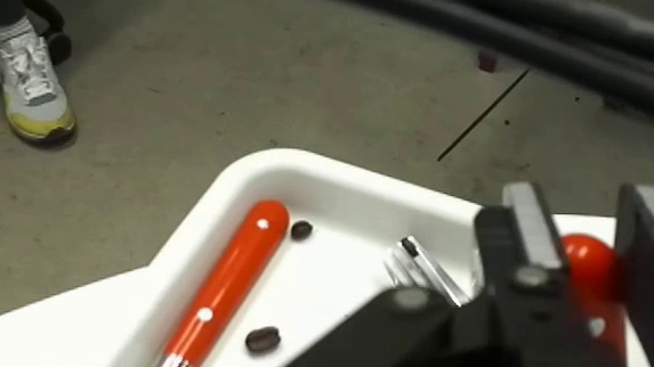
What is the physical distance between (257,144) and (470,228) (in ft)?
4.000

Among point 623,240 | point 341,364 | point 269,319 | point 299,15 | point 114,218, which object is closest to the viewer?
point 341,364

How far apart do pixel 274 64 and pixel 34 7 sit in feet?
1.537

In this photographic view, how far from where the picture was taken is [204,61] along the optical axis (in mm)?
1748

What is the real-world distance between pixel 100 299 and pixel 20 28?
1288 millimetres

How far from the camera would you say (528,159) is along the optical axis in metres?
1.516

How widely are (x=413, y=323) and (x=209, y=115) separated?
152.9cm

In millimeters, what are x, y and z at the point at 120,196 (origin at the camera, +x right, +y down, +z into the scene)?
(-344, 21, 1463)

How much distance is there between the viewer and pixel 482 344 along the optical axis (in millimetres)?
119

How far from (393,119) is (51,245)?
0.635 metres

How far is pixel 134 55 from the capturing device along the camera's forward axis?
176.4cm

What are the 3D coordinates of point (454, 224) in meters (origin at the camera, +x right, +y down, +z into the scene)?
(0.055, 0.018, 0.357)

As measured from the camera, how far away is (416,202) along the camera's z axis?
0.361 metres

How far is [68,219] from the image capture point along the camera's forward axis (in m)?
1.426

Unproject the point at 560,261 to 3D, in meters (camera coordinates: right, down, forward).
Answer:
(0.037, 0.013, 0.132)

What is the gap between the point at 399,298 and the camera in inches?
4.69

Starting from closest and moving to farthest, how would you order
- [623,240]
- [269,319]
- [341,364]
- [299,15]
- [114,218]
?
[341,364] → [623,240] → [269,319] → [114,218] → [299,15]

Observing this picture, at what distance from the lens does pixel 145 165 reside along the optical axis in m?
1.519

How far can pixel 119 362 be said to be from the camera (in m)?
0.309

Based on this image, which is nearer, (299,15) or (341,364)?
(341,364)

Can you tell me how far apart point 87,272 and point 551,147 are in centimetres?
83.6

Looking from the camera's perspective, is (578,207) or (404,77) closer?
(578,207)
